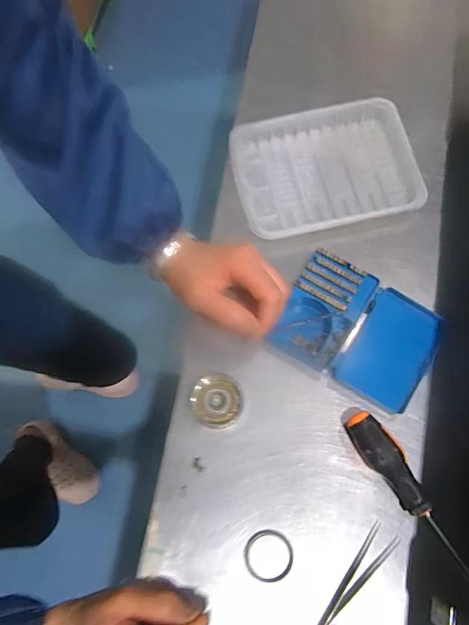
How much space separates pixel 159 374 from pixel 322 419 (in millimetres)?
744

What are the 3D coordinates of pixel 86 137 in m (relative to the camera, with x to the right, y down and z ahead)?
(-0.112, -0.129, 0.348)

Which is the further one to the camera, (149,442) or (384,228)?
(149,442)

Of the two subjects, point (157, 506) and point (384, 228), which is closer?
point (157, 506)

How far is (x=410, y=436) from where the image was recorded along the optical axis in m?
0.38

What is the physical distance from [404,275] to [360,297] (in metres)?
0.07

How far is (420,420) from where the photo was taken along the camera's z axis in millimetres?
385

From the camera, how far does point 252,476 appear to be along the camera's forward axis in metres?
0.36

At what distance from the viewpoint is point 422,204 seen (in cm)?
44.7

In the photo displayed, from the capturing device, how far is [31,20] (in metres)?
0.30

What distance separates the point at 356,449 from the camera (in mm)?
368

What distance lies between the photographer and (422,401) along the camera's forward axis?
15.30 inches

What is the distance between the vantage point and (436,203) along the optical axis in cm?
47.2

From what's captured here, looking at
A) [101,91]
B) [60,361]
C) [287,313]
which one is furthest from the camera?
[60,361]

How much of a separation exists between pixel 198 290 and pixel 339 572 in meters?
0.27

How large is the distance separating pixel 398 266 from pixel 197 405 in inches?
9.95

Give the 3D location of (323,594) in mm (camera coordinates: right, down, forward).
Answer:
(75, 237, 322)

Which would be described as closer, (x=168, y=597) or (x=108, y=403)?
(x=168, y=597)

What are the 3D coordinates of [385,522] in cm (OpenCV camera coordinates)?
(13.4, 18.6, 34.6)

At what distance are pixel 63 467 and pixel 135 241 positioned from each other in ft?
2.71

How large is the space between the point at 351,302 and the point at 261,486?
18.9 centimetres

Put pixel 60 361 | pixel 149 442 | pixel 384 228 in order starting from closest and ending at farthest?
pixel 384 228
pixel 60 361
pixel 149 442

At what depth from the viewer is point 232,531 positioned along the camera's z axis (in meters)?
0.34
